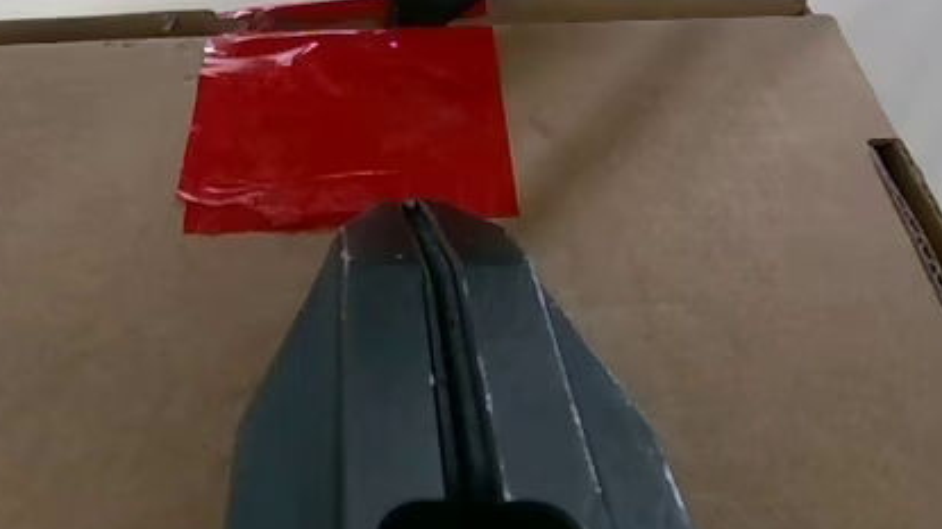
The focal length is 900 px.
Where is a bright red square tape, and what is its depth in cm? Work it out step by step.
Location: (318, 128)
Edges: (189, 135), (505, 124)
Size in pixels = sqrt((505 - 189)**2 + (135 - 124)**2) = 316 px
Physical size ~ 4.3 cm
Depth = focal length * physical size / size in pixels = 900 * 4.3 / 316 = 12.2 cm
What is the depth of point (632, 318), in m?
0.100
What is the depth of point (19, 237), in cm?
11.5
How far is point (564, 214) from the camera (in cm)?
11.0
